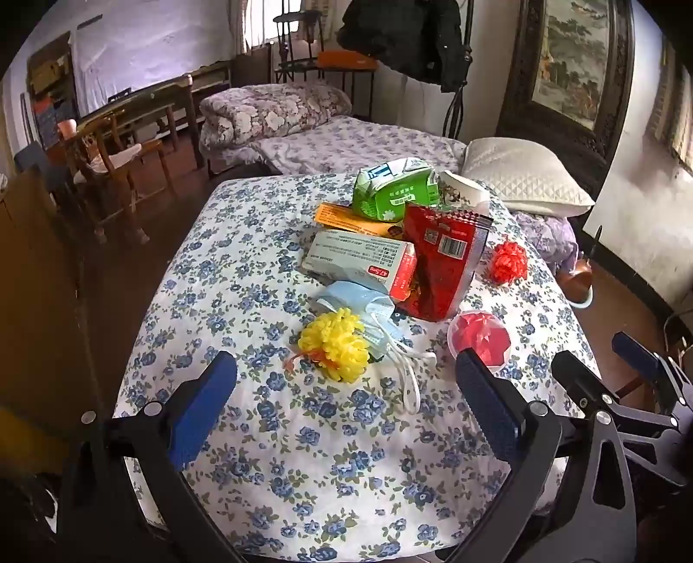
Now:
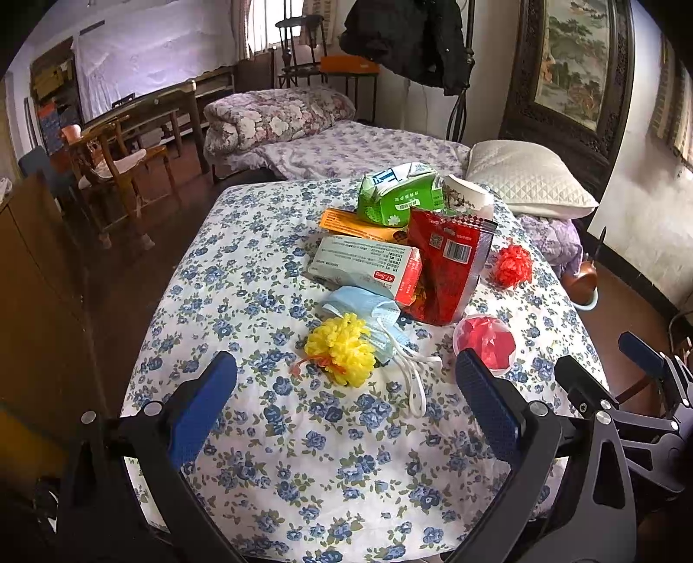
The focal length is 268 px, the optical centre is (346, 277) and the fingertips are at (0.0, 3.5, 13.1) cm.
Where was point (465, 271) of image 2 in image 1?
[460, 267]
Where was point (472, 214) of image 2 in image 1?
[467, 209]
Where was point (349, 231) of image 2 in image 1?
[344, 226]
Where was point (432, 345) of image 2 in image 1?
[426, 341]
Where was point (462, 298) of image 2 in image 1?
[457, 294]
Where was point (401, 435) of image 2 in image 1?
[395, 431]
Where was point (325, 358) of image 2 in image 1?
[319, 353]
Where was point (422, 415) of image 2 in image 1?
[417, 411]
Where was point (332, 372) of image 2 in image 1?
[326, 368]
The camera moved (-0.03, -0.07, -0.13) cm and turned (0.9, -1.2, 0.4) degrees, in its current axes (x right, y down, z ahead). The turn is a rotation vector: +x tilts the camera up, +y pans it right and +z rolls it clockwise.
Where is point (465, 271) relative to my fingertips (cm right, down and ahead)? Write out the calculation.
In image 1: (460, 267)
Lens distortion: small
Without the rotation = (460, 267) rotated by (-0.9, 1.2, -0.4) degrees = (467, 270)
Shift in x = 467 - 465 = 2 px, too small to triangulate
Estimated depth: about 18.6 cm
Right of the camera: about 8.9 cm
Down from the camera: about -0.5 cm
From the fingertips = (right, down, depth) - fingertips = (8.9, -0.5, 18.6) - (0.0, 3.5, 13.1) = (8.9, -4.0, 5.5) cm
Between the fingers? no
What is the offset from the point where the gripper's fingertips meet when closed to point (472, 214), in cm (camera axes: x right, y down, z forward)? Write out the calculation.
In image 1: (467, 209)
Lens distortion: too large to triangulate
Estimated depth: about 24.7 cm
Right of the camera: about 12.8 cm
Down from the camera: about -6.5 cm
From the fingertips = (right, down, depth) - fingertips = (12.8, -6.5, 24.7) - (0.0, 3.5, 13.1) = (12.8, -10.0, 11.6) cm
Between the fingers? no
